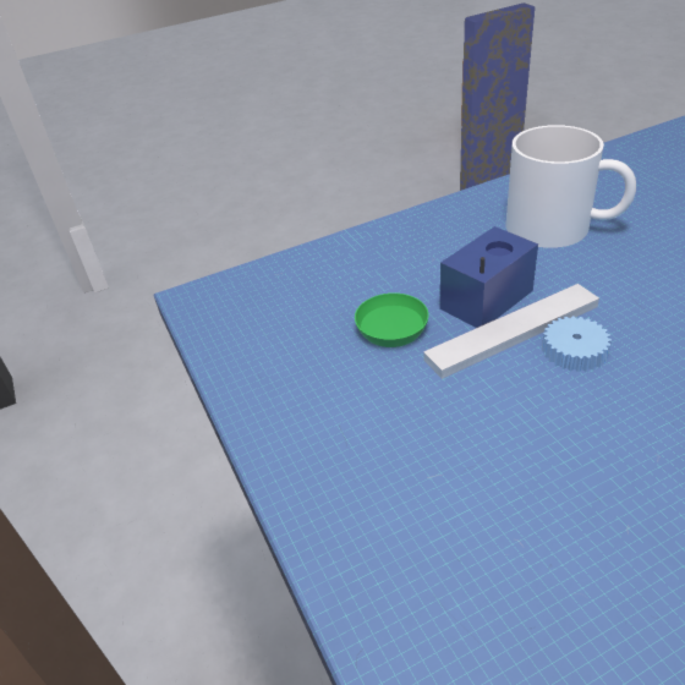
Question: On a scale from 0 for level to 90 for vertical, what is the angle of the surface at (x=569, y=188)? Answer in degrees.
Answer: About 90°.

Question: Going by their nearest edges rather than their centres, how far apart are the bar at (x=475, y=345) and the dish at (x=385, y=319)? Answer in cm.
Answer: About 2 centimetres.

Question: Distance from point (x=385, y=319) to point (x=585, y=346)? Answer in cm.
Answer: About 17 centimetres.

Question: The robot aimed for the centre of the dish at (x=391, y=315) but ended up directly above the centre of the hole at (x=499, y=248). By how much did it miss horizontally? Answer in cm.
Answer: About 11 centimetres.

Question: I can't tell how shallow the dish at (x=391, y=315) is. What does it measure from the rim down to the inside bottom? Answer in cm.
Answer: About 1 centimetre.

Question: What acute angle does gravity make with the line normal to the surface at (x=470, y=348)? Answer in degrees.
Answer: About 1°.

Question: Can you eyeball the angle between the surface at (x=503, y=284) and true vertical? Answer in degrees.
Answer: About 0°.

